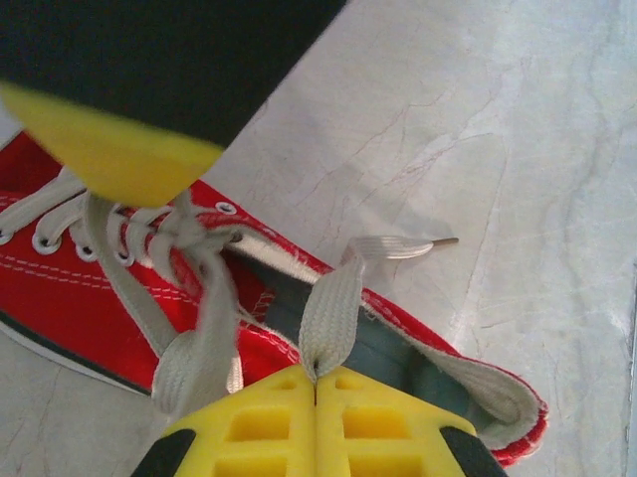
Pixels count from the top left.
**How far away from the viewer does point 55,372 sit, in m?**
0.15

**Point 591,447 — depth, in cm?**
18

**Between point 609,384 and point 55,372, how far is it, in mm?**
254

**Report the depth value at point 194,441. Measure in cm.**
6

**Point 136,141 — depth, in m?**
0.06

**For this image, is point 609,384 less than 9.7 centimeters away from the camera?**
No.

